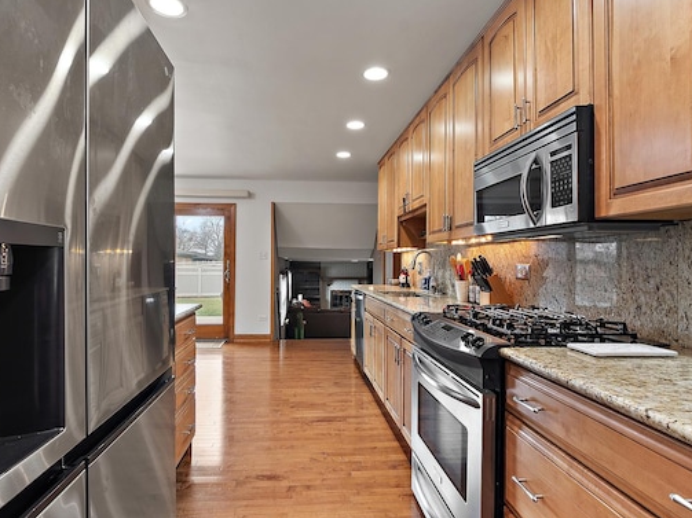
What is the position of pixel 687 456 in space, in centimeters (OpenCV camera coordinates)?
(59, 34, 78)

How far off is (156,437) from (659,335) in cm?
171

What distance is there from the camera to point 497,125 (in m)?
2.13

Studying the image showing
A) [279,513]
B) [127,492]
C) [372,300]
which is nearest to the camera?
[127,492]

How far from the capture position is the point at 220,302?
6.28m

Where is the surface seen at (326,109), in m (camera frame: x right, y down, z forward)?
(-0.15, -1.15, 3.32)

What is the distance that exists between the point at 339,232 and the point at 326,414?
12.3 feet

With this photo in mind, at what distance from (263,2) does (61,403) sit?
6.03 ft

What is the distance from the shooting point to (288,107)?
3.29 meters

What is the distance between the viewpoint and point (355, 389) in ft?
12.8

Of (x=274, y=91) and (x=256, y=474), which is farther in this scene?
(x=274, y=91)

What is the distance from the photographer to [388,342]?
120 inches

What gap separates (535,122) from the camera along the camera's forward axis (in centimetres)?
180

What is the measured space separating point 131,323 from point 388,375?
7.26 feet

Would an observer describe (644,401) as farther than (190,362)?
No

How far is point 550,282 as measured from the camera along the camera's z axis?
223cm

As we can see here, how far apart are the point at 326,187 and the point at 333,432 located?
13.4 ft

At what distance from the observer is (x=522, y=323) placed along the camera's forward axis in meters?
1.71

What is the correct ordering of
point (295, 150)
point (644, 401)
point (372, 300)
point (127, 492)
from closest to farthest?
1. point (644, 401)
2. point (127, 492)
3. point (372, 300)
4. point (295, 150)

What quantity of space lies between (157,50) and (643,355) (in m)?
1.68

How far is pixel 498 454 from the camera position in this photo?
1.43 meters

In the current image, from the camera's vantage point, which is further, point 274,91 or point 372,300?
point 372,300

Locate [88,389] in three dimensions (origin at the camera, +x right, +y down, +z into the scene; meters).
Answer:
(-0.52, 0.26, 0.86)
